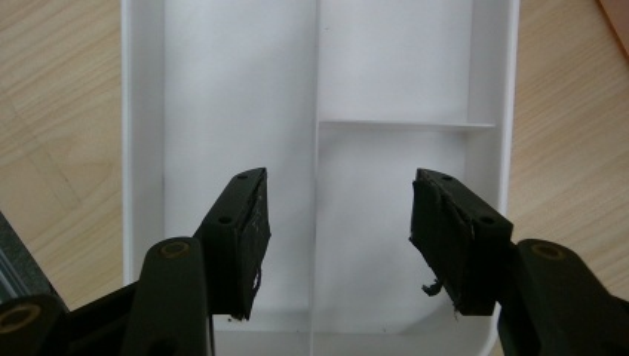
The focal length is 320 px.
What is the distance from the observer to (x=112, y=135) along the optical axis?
158 millimetres

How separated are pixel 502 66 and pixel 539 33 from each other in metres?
0.031

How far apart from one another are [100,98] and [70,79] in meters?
0.017

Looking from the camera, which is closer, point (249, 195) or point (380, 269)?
point (249, 195)

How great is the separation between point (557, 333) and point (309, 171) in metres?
0.120

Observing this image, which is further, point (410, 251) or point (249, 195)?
point (410, 251)

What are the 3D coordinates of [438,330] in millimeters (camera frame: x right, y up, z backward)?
(64, -79, -164)

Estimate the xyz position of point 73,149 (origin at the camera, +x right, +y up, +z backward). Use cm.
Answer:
(-11.9, 1.4, -15.9)

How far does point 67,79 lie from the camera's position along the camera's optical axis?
0.156m

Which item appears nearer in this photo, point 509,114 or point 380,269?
point 509,114

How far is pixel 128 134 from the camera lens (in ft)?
0.428

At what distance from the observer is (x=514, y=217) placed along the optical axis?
16.2cm

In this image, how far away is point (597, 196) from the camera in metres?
0.162

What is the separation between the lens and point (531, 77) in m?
0.157

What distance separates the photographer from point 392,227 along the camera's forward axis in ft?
0.531

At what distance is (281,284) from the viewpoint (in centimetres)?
16.3

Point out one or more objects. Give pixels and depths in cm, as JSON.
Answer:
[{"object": "white divided tray", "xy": [224, 89], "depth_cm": 15.7}]

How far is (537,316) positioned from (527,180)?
0.416ft
